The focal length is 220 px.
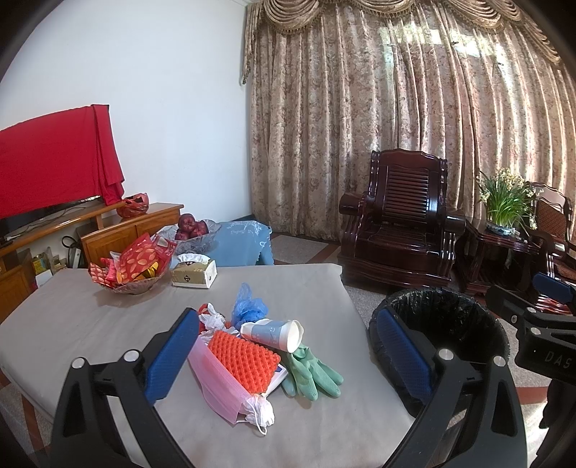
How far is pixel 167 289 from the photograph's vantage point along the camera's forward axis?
572 millimetres

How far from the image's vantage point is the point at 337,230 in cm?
224.2

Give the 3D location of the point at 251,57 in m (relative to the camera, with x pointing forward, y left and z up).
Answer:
(2.010, 0.468, 2.367)

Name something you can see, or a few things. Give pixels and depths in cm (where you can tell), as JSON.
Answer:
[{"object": "paper cup", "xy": [274, 332], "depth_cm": 30.0}, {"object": "plant", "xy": [503, 205]}, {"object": "blue plastic cover", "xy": [247, 306], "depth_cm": 39.6}, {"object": "orange foam net", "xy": [244, 356]}, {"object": "bin", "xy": [443, 331], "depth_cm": 44.7}, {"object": "pink face mask", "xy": [219, 388], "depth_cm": 24.1}]

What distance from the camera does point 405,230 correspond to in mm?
1551

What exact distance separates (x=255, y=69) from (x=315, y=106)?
3.443 feet

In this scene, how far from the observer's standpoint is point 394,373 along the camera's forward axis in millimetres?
284

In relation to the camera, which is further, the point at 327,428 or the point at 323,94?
the point at 323,94

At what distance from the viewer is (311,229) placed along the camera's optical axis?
2.39m

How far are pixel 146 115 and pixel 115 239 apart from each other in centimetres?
114.3

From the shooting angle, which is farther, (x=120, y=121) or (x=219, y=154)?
(x=219, y=154)

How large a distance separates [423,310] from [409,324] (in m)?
0.05

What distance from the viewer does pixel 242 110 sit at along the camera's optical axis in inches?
92.43

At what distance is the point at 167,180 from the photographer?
1.76 m

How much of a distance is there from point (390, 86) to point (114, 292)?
95.23 inches

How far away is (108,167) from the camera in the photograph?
3.217 ft

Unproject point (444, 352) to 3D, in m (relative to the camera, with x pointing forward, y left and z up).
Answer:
(0.063, -0.061, -0.042)

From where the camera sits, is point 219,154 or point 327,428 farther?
point 219,154
